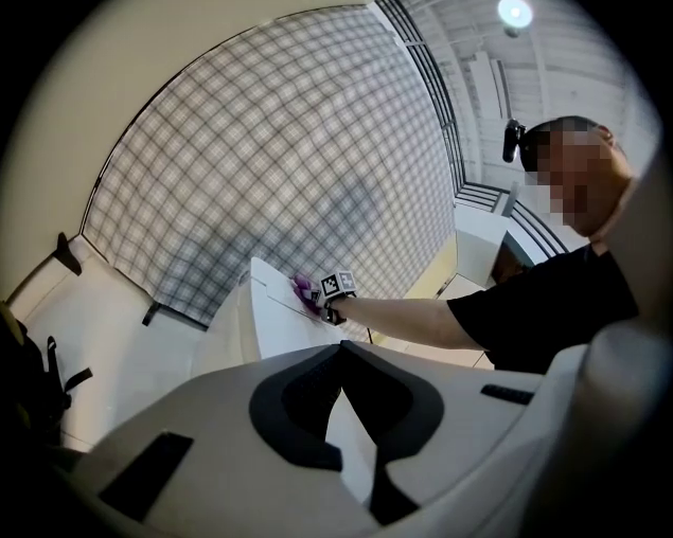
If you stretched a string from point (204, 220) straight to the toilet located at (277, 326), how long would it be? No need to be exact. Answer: The distance is about 48 centimetres.
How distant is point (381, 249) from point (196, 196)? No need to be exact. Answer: Roughly 95 centimetres.
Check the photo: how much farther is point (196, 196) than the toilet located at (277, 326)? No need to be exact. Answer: Point (196, 196) sits 10 centimetres further back.
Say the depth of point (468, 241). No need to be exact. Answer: It's about 228 centimetres away.
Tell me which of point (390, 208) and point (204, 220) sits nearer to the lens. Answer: The closer one is point (204, 220).
